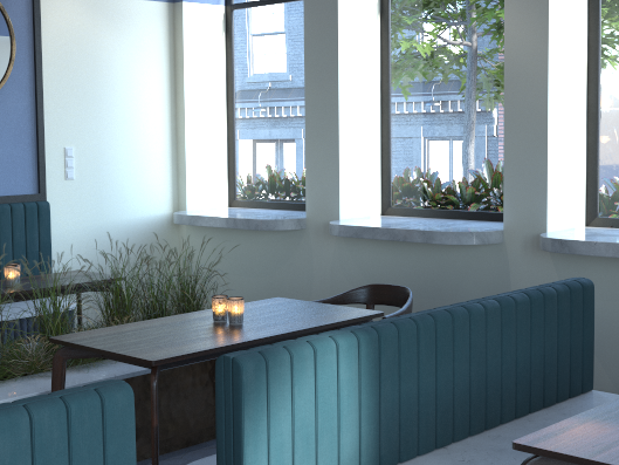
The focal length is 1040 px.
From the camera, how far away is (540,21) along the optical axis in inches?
244

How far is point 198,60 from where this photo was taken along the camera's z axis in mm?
8405

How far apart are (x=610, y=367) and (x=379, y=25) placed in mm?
2952

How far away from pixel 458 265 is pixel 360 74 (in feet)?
5.30

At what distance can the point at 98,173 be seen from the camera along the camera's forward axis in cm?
785

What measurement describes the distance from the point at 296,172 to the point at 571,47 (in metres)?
2.58

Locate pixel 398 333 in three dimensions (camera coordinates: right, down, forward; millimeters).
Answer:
(306, 349, 3645)

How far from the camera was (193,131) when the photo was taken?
27.6 ft

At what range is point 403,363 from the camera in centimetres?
366

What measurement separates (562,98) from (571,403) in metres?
2.41

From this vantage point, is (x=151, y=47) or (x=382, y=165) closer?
(x=382, y=165)

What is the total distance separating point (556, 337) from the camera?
14.6 ft

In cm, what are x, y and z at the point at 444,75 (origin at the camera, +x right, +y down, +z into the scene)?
(92, -109, 727)

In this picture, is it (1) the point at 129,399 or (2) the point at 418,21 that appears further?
(2) the point at 418,21

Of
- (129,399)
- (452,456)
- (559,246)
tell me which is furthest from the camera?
(559,246)

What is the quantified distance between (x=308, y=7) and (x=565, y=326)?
3656 millimetres

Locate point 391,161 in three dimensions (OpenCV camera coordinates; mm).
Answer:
(591, -521, 7623)

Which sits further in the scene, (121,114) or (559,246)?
(121,114)

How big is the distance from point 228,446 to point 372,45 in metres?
4.87

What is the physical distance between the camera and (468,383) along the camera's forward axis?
3.98 meters

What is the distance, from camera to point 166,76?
27.2 feet

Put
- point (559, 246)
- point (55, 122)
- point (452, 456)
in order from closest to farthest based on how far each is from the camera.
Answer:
point (452, 456) < point (559, 246) < point (55, 122)

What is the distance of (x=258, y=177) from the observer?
8.53 m
